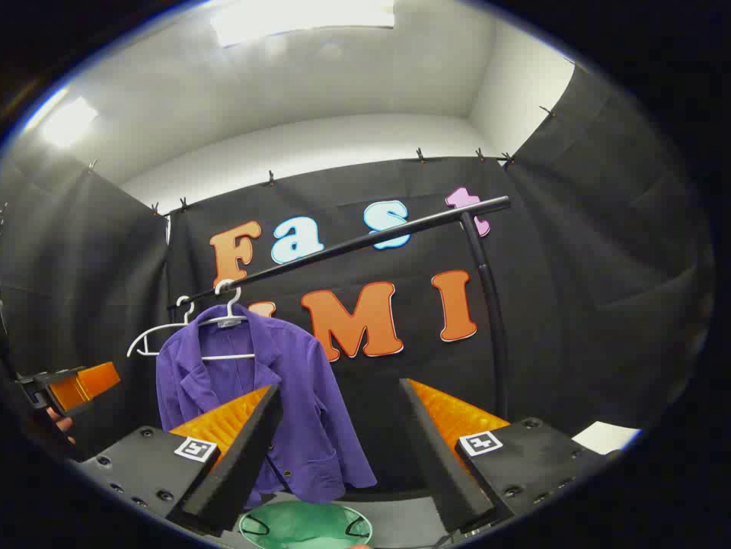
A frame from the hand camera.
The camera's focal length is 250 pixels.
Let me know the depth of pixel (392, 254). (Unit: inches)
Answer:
Around 40.4 in
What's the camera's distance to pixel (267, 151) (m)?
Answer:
Around 1.874 m
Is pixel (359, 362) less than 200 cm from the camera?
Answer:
Yep
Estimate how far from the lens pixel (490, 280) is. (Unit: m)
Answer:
Around 0.245 m
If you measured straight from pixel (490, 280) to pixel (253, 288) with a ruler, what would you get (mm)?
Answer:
Around 1009 mm
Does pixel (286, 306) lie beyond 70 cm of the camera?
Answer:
Yep
